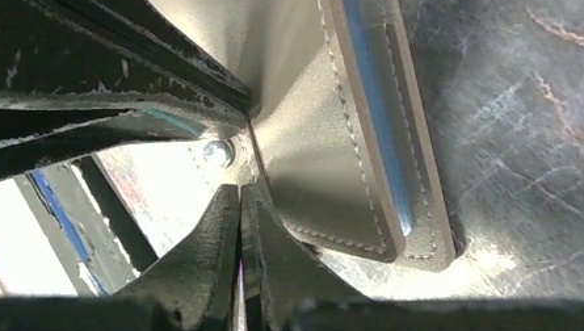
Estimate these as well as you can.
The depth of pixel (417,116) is twelve centimetres.
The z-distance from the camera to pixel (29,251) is forty-five centimetres.
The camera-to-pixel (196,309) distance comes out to seven centimetres.
